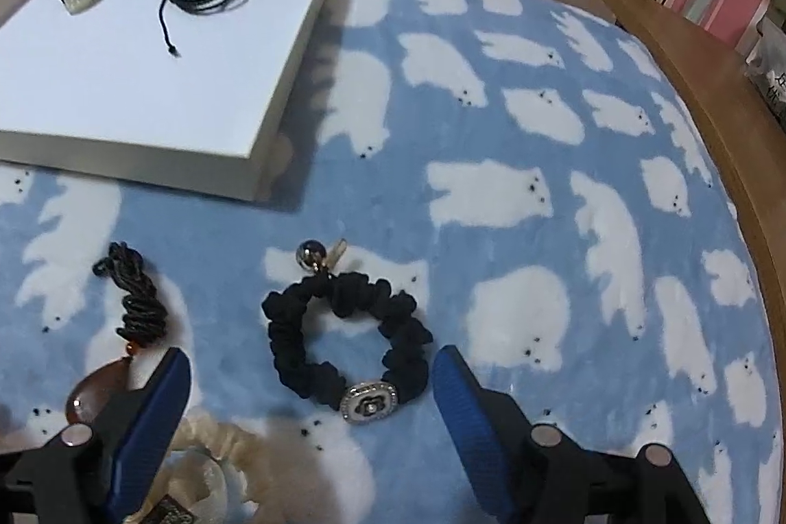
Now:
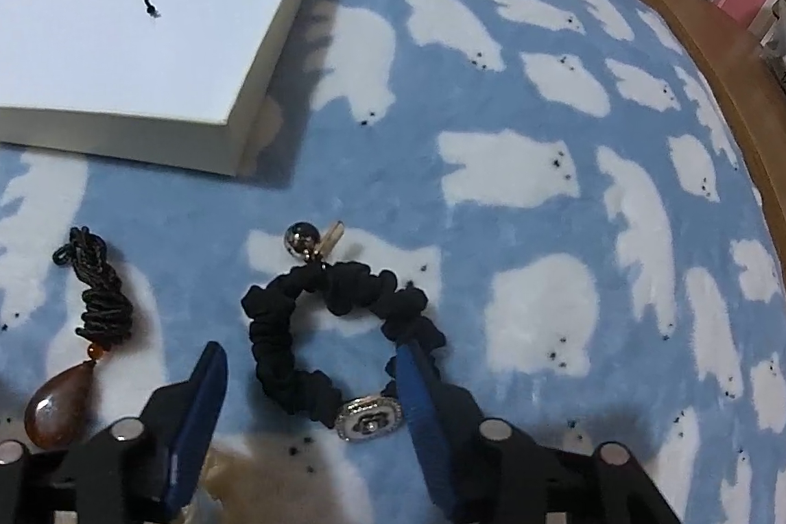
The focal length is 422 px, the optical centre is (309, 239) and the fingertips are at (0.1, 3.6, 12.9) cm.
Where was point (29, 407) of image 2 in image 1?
[70, 399]
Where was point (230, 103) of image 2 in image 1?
[252, 139]
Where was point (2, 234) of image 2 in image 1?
[41, 248]
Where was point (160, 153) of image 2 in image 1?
[188, 180]
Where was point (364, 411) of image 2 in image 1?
[364, 394]
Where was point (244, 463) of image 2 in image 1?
[265, 441]
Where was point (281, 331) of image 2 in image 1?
[294, 330]
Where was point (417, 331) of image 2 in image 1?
[408, 331]
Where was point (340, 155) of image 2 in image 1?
[343, 183]
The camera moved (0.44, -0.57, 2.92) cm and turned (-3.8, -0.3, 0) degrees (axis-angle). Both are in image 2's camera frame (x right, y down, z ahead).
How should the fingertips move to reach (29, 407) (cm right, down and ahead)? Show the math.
Same point in image 1: (70, 399)
Lens distortion: too large to triangulate
Depth by eye ≈ 12.0 cm
Right of the camera ≈ -10.2 cm
Down from the camera ≈ 6.1 cm
From the fingertips = (right, down, depth) - fingertips = (-10.2, 6.1, 12.0) - (0.1, 3.6, 12.9) = (-10.3, 2.5, -0.9) cm
Between the fingers? no
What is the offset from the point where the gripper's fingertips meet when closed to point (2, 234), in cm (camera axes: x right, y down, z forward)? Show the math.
Same point in image 1: (41, 248)
Lens distortion: too large to triangulate
Depth by eye ≈ 15.5 cm
Right of the camera ≈ -14.0 cm
Down from the camera ≈ -0.2 cm
From the fingertips = (right, down, depth) - fingertips = (-14.0, -0.2, 15.5) - (0.1, 3.6, 12.9) = (-14.1, -3.8, 2.6) cm
Between the fingers? no
